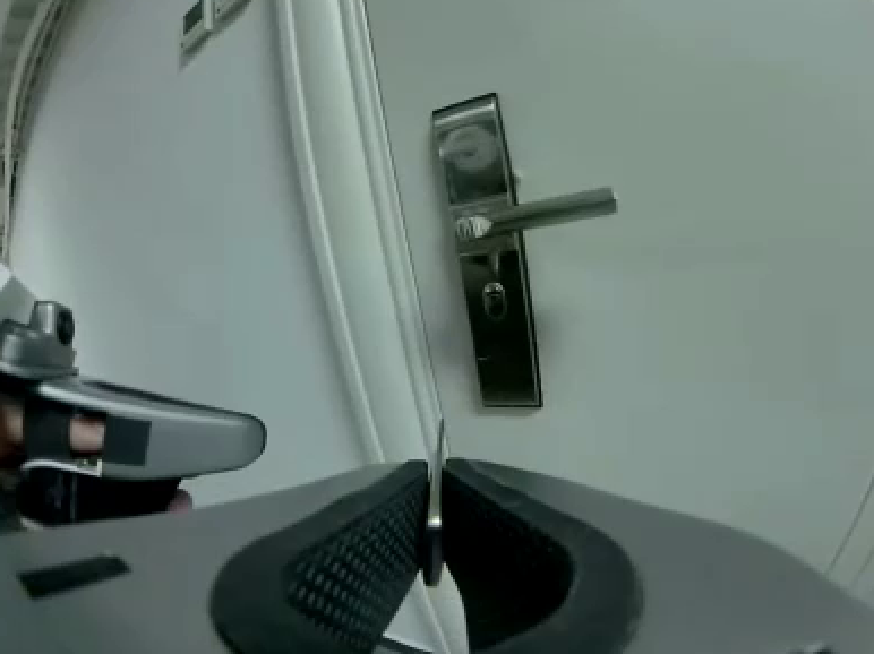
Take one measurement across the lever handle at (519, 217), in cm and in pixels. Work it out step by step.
Physical span ≈ 13.2 cm
Edges: (455, 229), (617, 199)
Span in the image = √((617 − 455)² + (229 − 199)²) = 165 px
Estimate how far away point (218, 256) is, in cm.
51.5
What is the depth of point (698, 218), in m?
0.262
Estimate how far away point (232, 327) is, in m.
0.542
